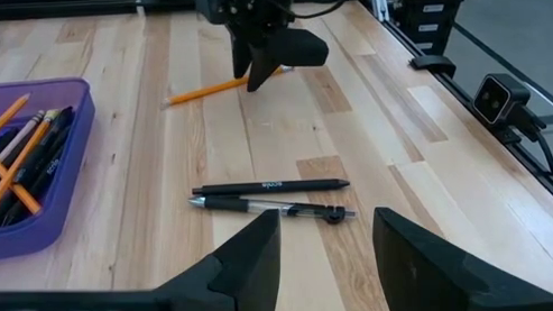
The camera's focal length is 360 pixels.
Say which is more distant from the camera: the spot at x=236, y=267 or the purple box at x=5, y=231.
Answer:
purple box at x=5, y=231
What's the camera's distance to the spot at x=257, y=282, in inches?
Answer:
2.7
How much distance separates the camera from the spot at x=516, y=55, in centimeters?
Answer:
228.1
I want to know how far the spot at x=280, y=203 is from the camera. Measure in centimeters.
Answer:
32.2
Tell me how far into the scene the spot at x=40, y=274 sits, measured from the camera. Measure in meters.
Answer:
0.280
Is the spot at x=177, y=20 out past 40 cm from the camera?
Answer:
yes
